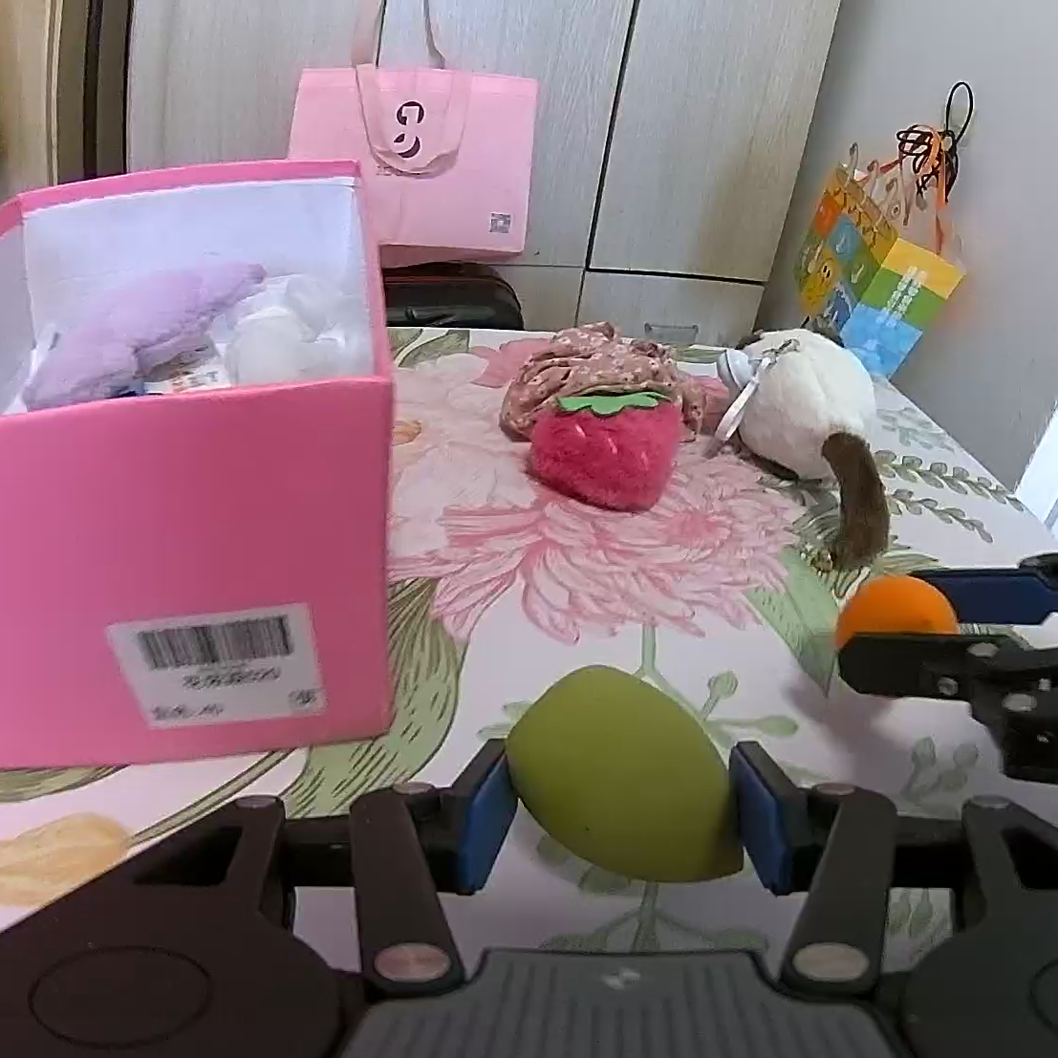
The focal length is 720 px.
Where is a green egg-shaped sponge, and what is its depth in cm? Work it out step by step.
Position in the image: (621, 787)
Endpoints: (541, 695), (723, 877)
Apparent size = sqrt((723 - 541)^2 + (877 - 695)^2) = 257 px
Actual size: about 5.2 cm
Distance = focal length * actual size / apparent size = 720 * 5.2 / 257 = 14.6 cm
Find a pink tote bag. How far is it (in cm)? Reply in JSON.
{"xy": [419, 163], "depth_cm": 73.1}
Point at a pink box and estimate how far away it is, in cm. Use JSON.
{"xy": [132, 565], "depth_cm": 12.3}
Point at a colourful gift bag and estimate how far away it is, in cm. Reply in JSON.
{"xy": [882, 283], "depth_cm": 74.1}
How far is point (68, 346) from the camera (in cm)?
23.2
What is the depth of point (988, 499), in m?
0.387
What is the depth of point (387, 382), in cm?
12.2
